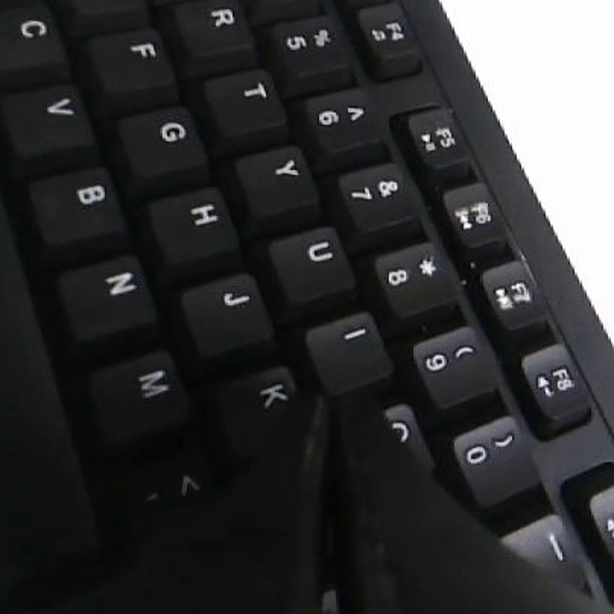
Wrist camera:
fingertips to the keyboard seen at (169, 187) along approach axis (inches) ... 1.7
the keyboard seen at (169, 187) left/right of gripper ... left
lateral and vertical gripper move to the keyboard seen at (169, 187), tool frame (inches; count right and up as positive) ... -1.2, 1.5
